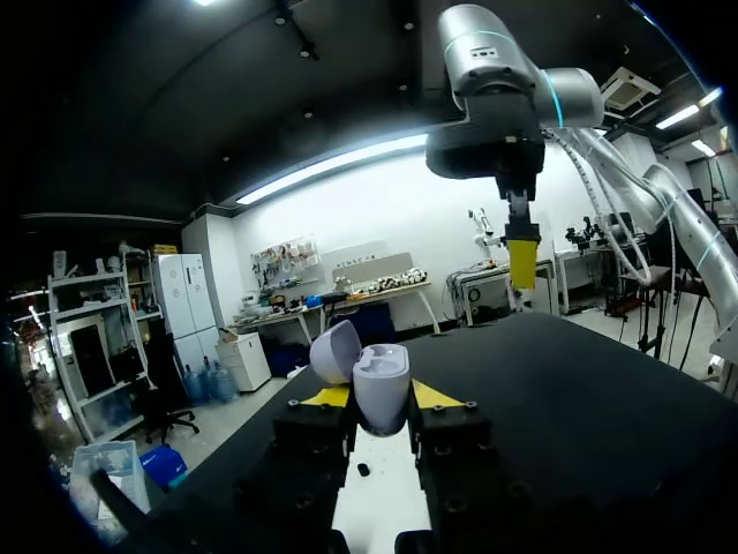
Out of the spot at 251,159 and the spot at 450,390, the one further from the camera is the spot at 251,159.
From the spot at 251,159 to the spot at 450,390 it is 382 centimetres.
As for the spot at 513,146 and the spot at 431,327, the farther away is the spot at 431,327.
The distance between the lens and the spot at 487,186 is 280 centimetres.
